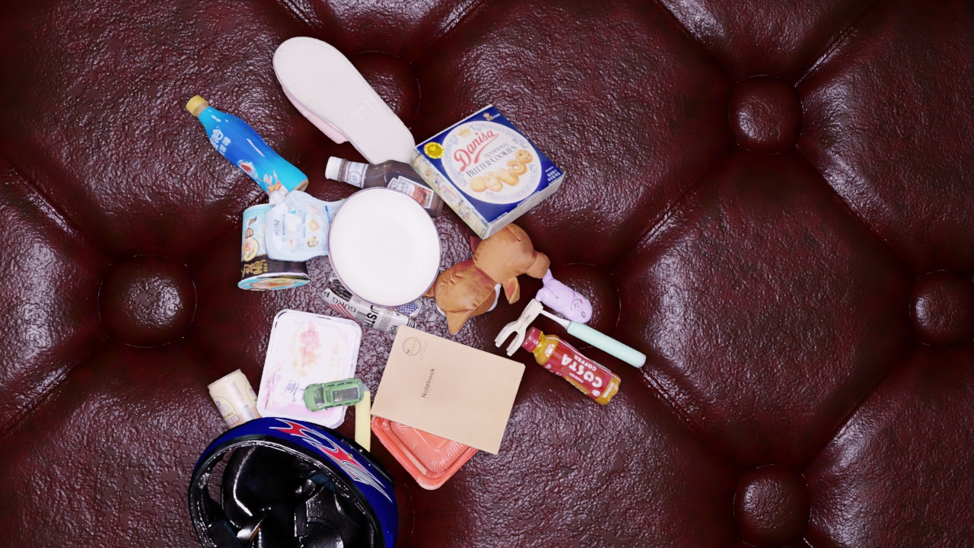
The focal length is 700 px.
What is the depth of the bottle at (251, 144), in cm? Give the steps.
Edges: (190, 98), (303, 191)
Real size ~ 23.3 cm
Size in the image = sqrt((303 - 190)**2 + (191 - 98)**2) = 146 px
Distance from the camera = focal length * real size / size in the image = 700 * 23.3 / 146 = 111.7 cm
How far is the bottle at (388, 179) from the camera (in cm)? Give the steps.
Edges: (327, 161), (443, 203)
Real size ~ 20.1 cm
Size in the image = sqrt((443 - 327)**2 + (203 - 161)**2) = 123 px
Distance from the camera = focal length * real size / size in the image = 700 * 20.1 / 123 = 114.4 cm
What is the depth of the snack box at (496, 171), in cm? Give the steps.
Edges: (445, 128), (528, 211)
Real size ~ 18.8 cm
Size in the image = sqrt((528 - 445)**2 + (211 - 128)**2) = 117 px
Distance from the camera = focal length * real size / size in the image = 700 * 18.8 / 117 = 112.5 cm
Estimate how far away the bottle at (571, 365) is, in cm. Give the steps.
Edges: (526, 334), (616, 394)
Real size ~ 18.1 cm
Size in the image = sqrt((616 - 526)**2 + (394 - 334)**2) = 108 px
Distance from the camera = focal length * real size / size in the image = 700 * 18.1 / 108 = 117.3 cm
